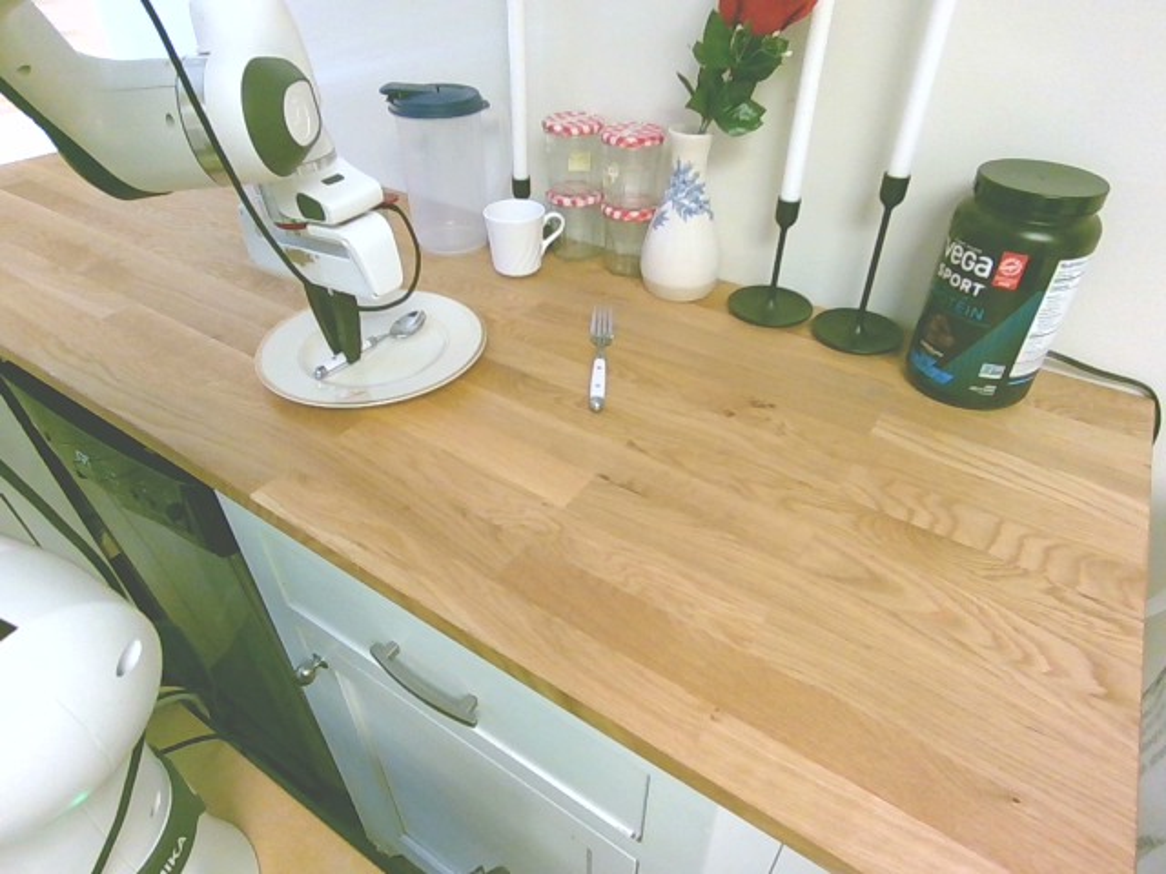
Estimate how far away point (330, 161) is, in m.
0.655
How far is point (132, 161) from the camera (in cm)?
53.1
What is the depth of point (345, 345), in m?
0.766
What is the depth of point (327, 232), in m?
0.645
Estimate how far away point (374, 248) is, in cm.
65.6
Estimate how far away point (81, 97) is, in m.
0.498
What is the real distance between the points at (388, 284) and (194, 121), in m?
0.208
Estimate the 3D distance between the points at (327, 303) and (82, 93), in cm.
27.5
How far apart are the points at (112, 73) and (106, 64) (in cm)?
1.2
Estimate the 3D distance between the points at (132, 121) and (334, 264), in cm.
19.9
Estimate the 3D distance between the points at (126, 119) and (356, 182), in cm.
18.3
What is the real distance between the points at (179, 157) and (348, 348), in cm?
27.1
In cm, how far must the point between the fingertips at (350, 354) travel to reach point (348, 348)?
2.1
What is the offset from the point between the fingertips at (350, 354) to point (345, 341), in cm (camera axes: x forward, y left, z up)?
-3.0, -0.4, 1.0
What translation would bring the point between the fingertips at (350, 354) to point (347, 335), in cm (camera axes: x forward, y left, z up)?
-3.1, -0.6, 1.6
